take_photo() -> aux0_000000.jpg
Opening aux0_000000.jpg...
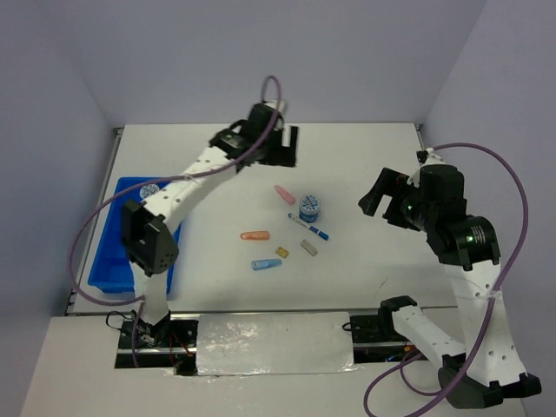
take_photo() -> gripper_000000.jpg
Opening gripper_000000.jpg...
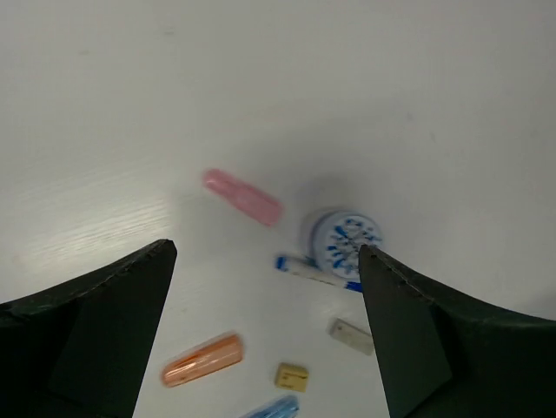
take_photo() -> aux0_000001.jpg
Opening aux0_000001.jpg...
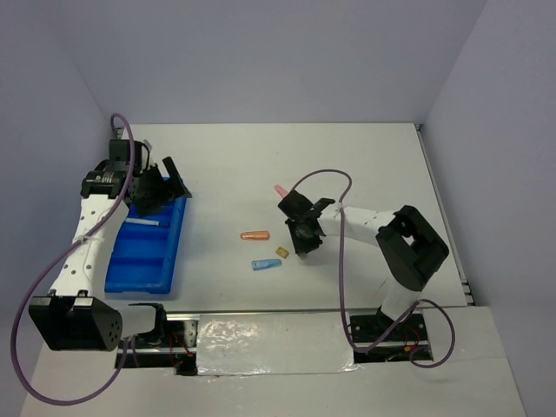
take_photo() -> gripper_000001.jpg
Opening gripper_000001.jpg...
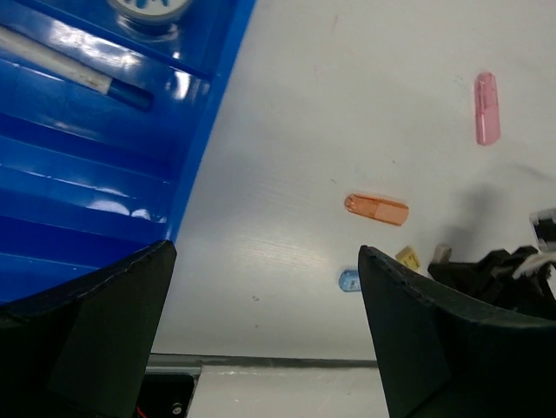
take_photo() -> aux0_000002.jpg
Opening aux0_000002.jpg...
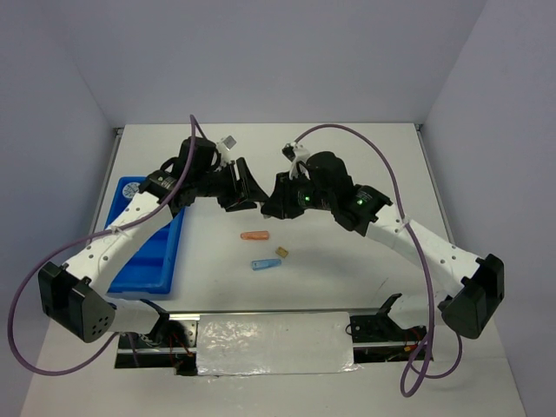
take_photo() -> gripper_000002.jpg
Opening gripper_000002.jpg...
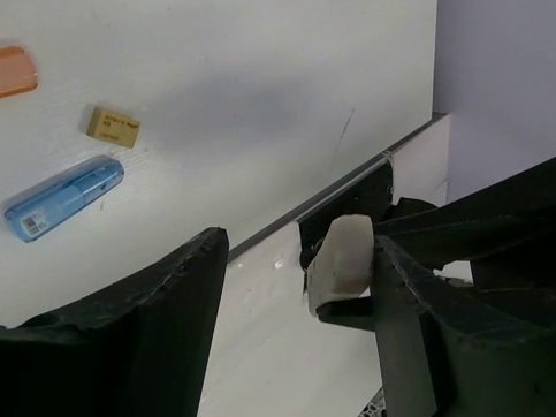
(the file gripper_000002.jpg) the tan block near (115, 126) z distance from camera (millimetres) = 339
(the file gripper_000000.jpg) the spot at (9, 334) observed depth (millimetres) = 61
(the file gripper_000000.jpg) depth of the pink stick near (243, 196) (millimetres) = 346
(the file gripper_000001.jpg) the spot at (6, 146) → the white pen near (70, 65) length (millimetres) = 83
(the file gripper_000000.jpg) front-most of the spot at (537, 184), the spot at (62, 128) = spot at (62, 128)
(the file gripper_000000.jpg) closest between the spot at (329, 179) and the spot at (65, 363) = spot at (65, 363)
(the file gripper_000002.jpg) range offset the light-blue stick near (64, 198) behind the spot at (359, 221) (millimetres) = 165
